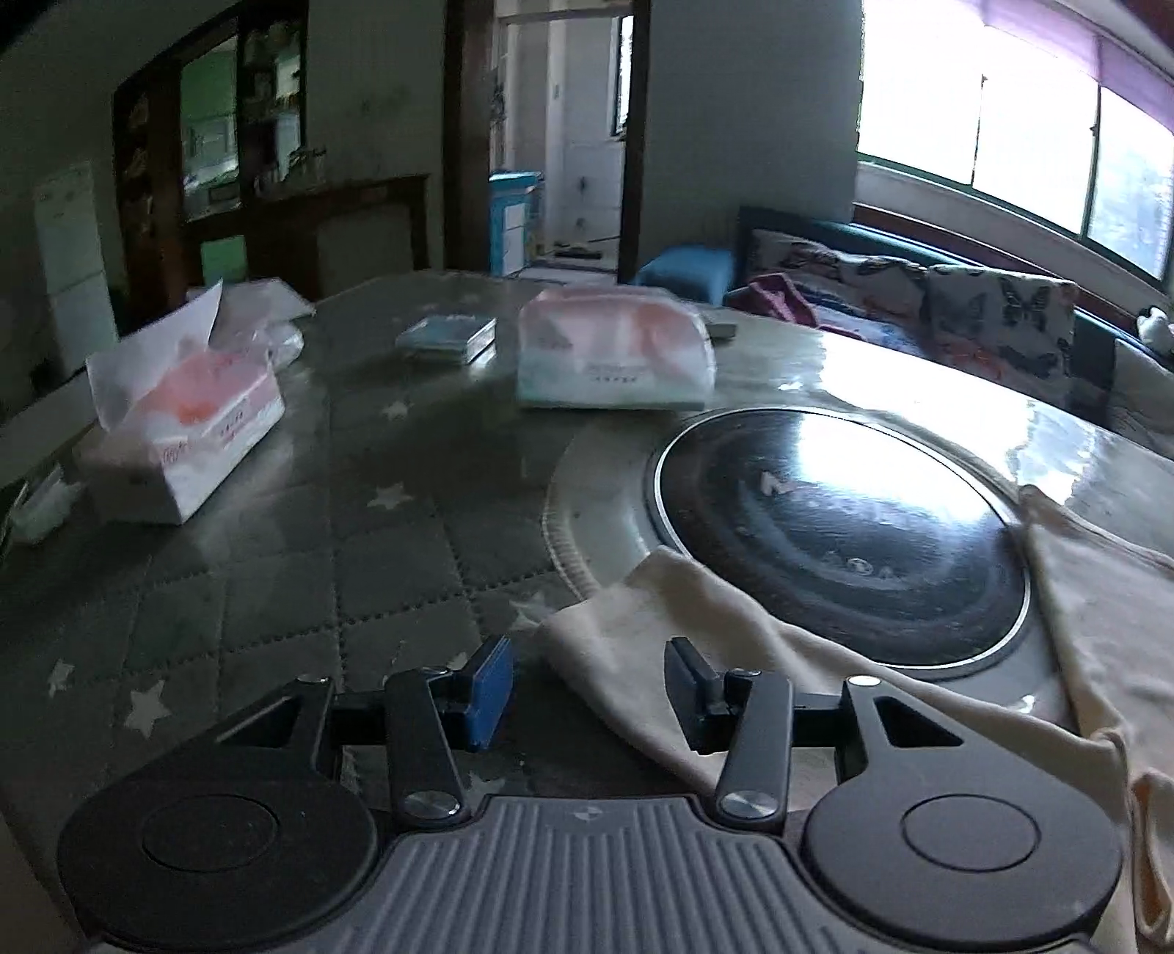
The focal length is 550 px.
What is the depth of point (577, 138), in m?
3.46
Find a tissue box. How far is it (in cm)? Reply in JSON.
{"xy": [183, 434], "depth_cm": 24.0}
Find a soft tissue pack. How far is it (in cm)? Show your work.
Location: (616, 360)
Endpoints: (518, 346), (713, 349)
Apparent span = sqrt((713 - 518)**2 + (349 - 346)**2) = 195 px
Actual span ~ 12.3 cm
Distance = focal length * actual span / apparent span = 550 * 12.3 / 195 = 34.7 cm
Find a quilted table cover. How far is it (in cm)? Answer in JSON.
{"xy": [293, 573], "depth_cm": 22.9}
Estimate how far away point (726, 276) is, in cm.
144.5
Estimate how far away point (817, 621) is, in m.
0.22
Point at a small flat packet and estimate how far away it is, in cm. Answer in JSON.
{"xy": [447, 338], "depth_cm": 41.9}
